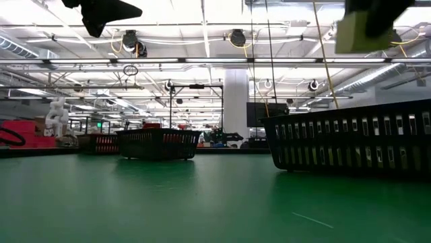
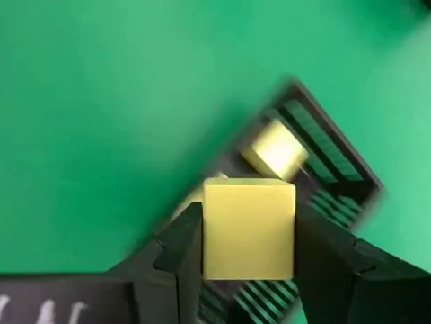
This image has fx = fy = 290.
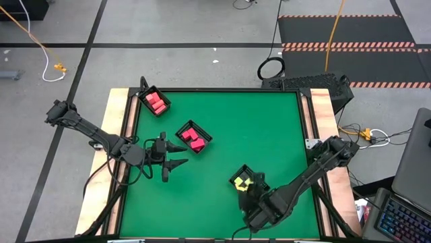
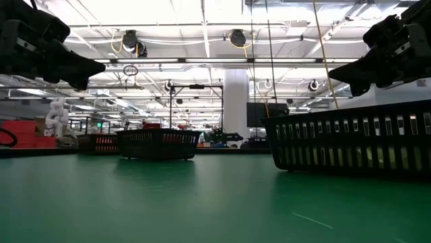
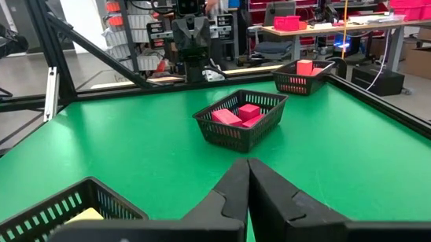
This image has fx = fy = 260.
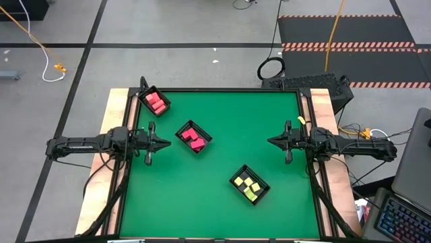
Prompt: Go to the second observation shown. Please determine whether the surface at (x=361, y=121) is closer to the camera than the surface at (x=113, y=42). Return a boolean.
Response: False

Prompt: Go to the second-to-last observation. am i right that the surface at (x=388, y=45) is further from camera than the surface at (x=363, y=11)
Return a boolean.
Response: False

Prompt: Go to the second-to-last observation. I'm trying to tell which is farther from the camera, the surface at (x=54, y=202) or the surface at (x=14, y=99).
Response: The surface at (x=14, y=99)

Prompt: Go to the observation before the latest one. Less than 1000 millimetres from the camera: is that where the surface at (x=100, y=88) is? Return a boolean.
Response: True

